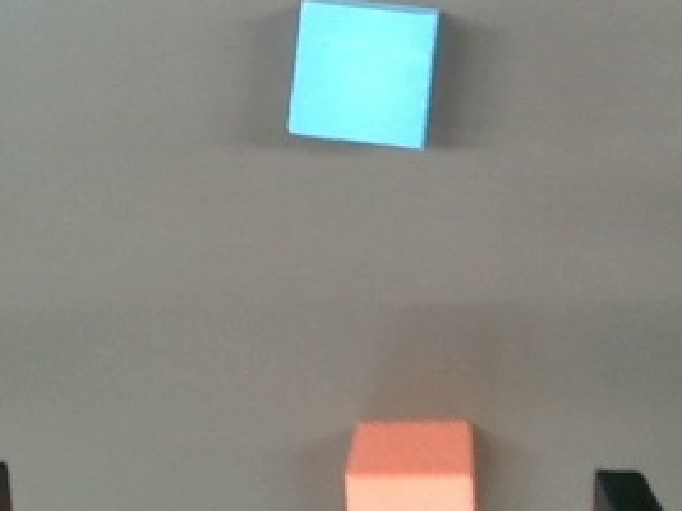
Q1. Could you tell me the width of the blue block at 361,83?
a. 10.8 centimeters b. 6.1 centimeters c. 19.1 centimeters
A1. b

